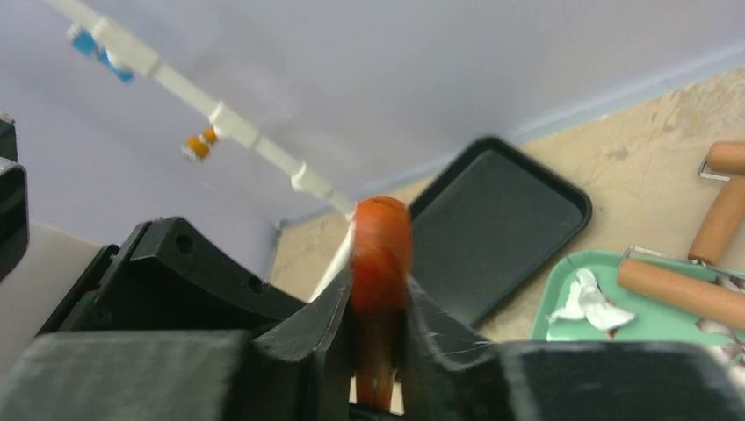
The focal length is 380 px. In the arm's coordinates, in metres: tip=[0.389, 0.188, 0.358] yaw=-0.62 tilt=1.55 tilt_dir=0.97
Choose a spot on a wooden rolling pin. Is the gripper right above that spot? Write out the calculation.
Wooden rolling pin: at (707, 300)
Going straight down, the gripper lands: below the picture
Error right in the picture ≈ 0.111 m
Error up in the picture ≈ 0.079 m
Picture right, in the arm's axes = (cos(yaw), sin(yaw)) = (cos(-0.62), sin(-0.62)) = (0.814, -0.581)
Picture up, in the arm's axes = (-sin(yaw), cos(yaw)) = (0.581, 0.814)
Move = error right × picture right + error up × picture up = 0.111 × (0.814, -0.581) + 0.079 × (0.581, 0.814) = (0.136, 0.000) m
Target = tip + move = (0.389, 0.188) + (0.136, 0.000) = (0.525, 0.188) m
Length of the move = √(0.136² + 0.000²) = 0.136 m
Lined up (within 0.02 m)? 0.136 ≥ 0.02, so no
